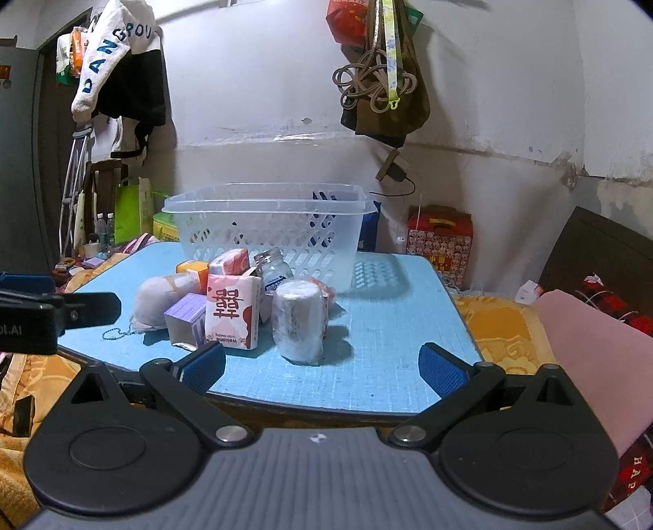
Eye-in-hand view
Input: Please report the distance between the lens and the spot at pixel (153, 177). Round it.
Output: 122 centimeters
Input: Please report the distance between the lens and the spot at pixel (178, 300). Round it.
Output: 29 centimeters
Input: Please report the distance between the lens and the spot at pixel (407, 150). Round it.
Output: 101 centimeters
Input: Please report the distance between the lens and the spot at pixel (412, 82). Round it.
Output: 68 centimeters
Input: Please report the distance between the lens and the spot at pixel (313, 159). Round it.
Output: 109 centimeters
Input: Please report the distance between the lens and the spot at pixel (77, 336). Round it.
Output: 26 centimeters
